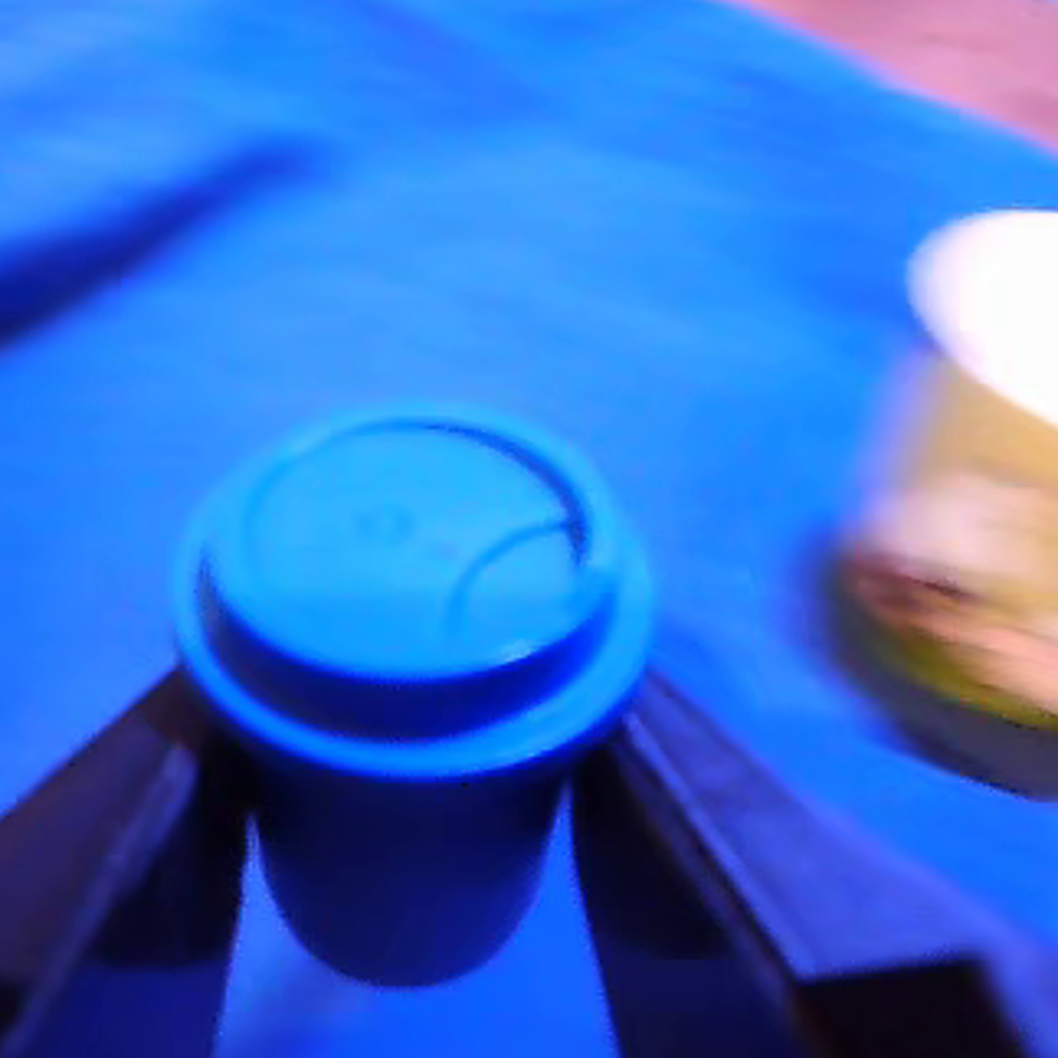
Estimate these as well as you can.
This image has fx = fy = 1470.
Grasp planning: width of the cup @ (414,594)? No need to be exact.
1 inch
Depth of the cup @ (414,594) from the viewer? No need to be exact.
4 inches
